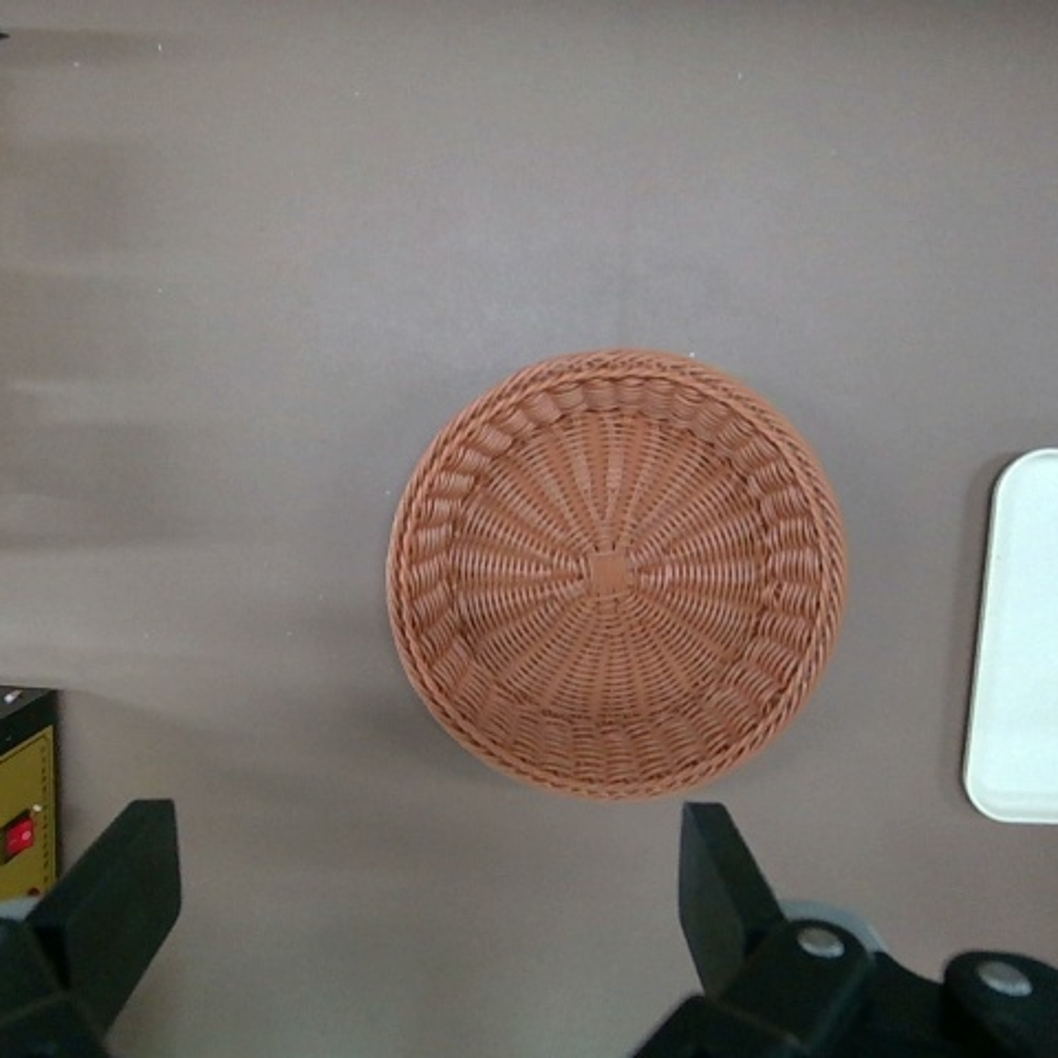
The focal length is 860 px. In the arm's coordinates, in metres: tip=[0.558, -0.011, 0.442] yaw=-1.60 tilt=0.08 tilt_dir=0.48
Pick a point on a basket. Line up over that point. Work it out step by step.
Basket: at (616, 574)
Spot straight below the gripper: (503, 556)
Offset right in the image ~ 0.076 m
Offset up in the image ~ -0.013 m
Image right, in the arm's axes = (cos(yaw), sin(yaw)) = (cos(-1.60), sin(-1.60)) = (-0.029, -1.000)
Image up, in the arm's axes = (-sin(yaw), cos(yaw)) = (1.000, -0.029)
Move = offset right * image right + offset up * image up = 0.076 * (-0.029, -1.000) + (-0.013) * (1.000, -0.029) = (-0.015, -0.076) m
Target = tip + move = (0.558, -0.011) + (-0.015, -0.076) = (0.543, -0.087) m
Length of the move = sqrt((-0.015)**2 + (-0.076)**2) = 0.077 m
Lined up already (within 0.02 m)? 0.077 >= 0.02, so no
